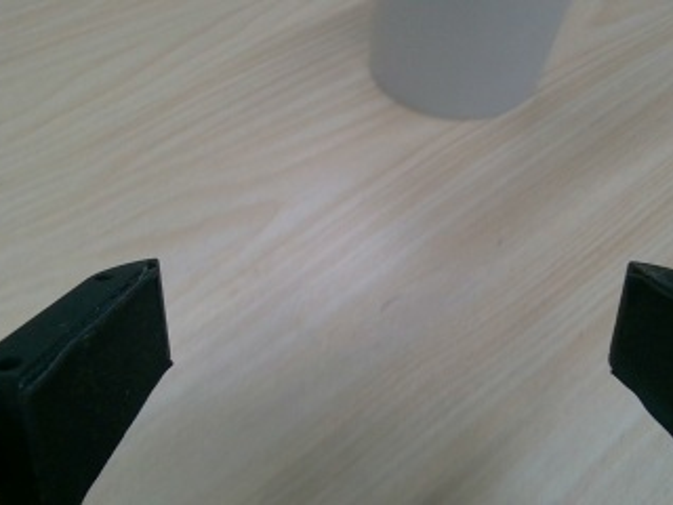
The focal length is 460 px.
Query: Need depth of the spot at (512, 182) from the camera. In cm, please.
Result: 18 centimeters, roughly.
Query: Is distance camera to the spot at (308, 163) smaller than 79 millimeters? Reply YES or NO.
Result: NO
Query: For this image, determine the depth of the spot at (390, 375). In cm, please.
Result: 14 centimeters from the camera.
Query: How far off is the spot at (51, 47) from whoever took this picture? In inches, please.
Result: About 10 inches from the camera.
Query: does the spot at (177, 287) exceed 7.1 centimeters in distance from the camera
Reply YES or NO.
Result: YES
